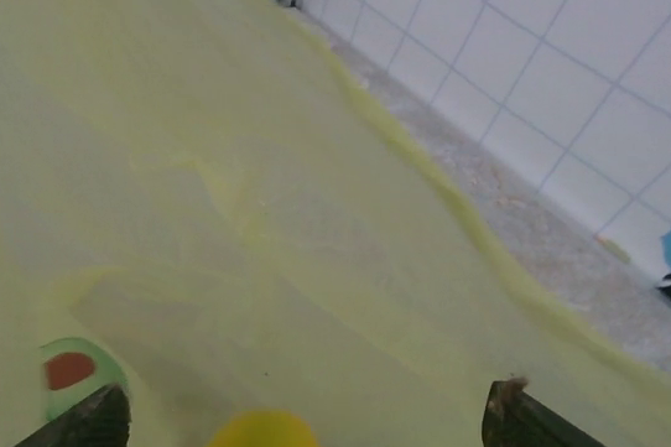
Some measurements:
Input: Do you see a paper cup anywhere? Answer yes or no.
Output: no
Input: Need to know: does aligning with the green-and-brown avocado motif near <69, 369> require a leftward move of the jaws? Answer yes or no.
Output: yes
